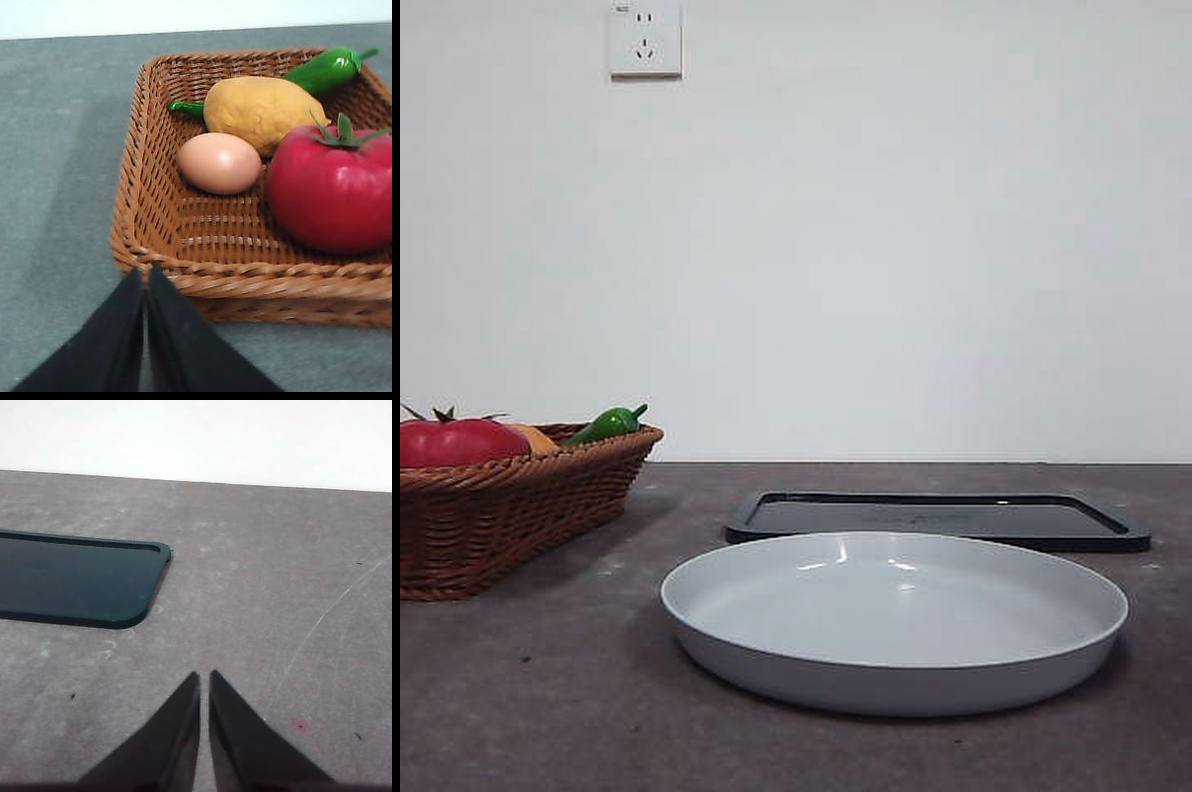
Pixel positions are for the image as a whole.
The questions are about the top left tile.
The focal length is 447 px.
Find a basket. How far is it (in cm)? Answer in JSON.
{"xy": [158, 232], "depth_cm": 26.8}
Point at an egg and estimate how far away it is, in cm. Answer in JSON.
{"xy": [218, 161], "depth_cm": 30.7}
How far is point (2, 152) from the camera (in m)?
0.417
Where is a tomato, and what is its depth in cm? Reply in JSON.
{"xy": [344, 187], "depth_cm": 23.5}
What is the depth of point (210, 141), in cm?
31.5
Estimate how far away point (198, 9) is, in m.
0.691
